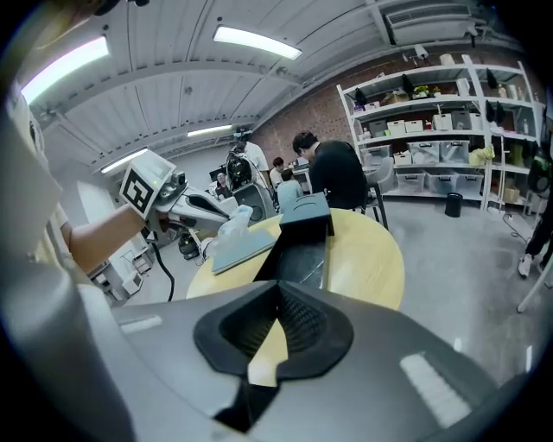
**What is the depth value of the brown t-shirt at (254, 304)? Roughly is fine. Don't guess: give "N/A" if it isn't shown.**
N/A

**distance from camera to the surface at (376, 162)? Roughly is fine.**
about 163 centimetres

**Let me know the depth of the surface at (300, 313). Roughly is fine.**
about 7 centimetres

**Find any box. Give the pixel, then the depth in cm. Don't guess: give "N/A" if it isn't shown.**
(302, 260), 30 centimetres

